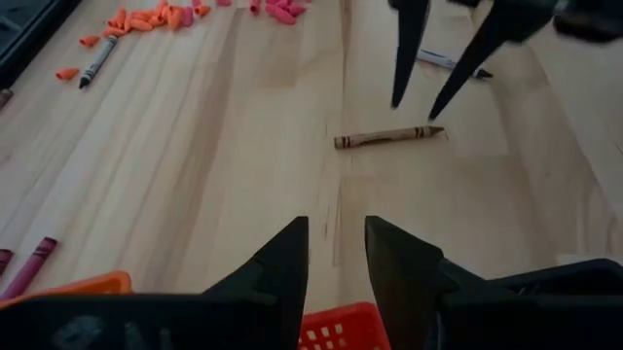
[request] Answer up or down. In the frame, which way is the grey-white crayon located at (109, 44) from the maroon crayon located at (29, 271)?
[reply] up
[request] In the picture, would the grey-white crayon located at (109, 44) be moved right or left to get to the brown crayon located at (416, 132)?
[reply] right
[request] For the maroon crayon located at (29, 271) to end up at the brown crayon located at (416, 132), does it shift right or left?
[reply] right
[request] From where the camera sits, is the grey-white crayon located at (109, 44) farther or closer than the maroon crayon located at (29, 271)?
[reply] farther
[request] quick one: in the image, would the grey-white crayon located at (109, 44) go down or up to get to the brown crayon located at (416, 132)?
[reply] down
